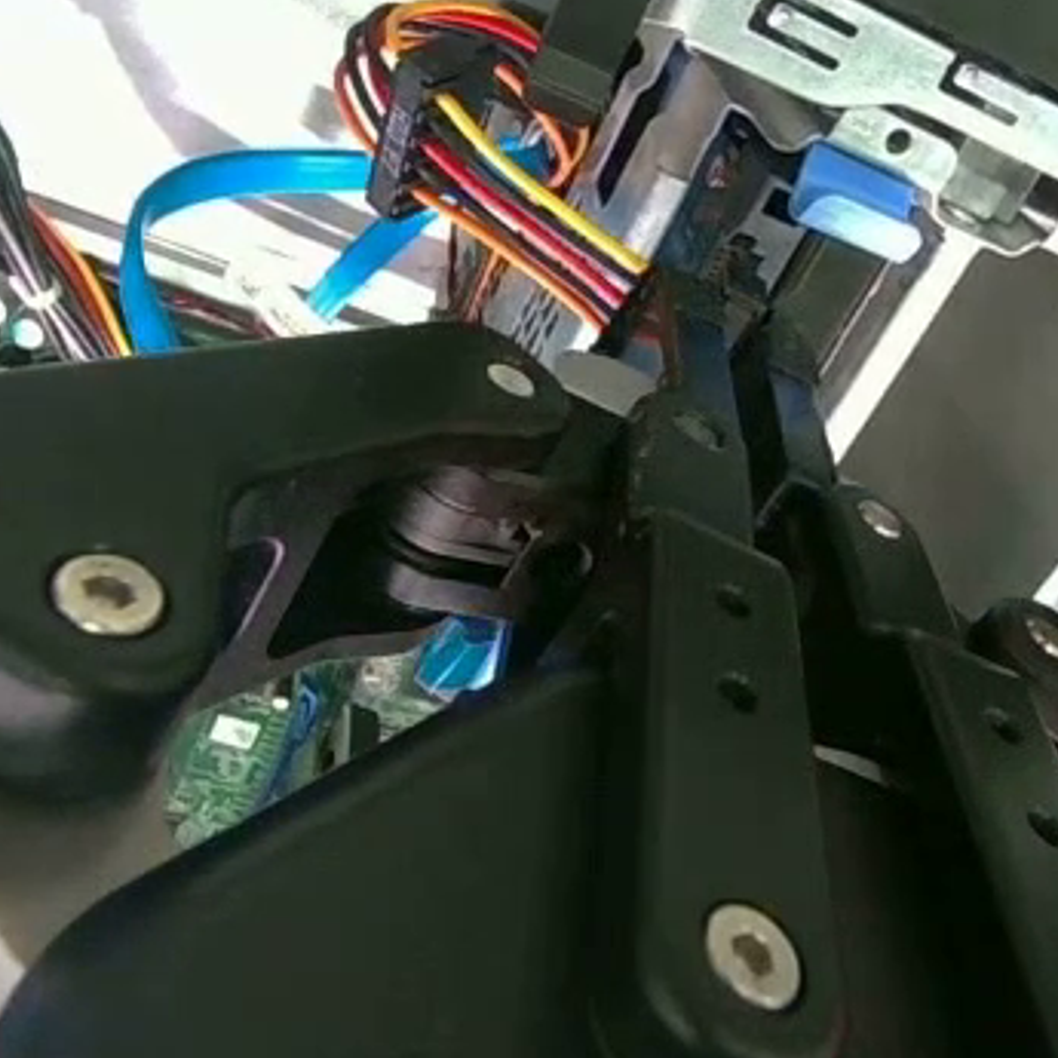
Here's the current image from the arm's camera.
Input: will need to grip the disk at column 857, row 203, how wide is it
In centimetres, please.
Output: 1.0 centimetres
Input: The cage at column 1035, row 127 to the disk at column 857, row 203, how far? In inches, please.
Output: 0.9 inches
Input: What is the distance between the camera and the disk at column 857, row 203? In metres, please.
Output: 0.154 metres
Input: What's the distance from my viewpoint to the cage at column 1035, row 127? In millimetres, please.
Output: 144 millimetres
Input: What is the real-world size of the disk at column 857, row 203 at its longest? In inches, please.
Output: 0.7 inches
